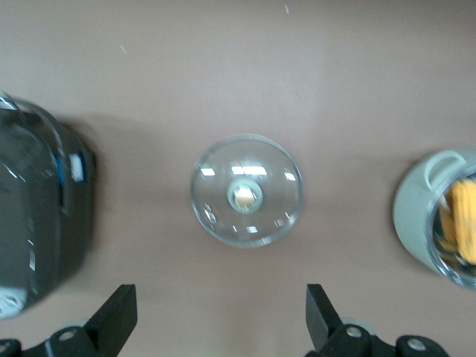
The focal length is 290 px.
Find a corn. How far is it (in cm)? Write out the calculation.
Position in the image: (463, 190)
Endpoints: (463, 181), (463, 258)
Size in pixels = 258 - 181 = 77 px
Real size: about 13.8 cm
Distance = focal length * real size / size in pixels = 290 * 13.8 / 77 = 52.0 cm
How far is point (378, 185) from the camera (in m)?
0.601
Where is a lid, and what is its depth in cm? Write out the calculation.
Position in the image: (247, 184)
Endpoints: (246, 134), (246, 246)
Size in pixels = 246 - 134 = 112 px
Real size: about 24.4 cm
Distance = focal length * real size / size in pixels = 290 * 24.4 / 112 = 63.2 cm
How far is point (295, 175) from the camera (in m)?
0.608
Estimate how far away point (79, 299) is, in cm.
68.2
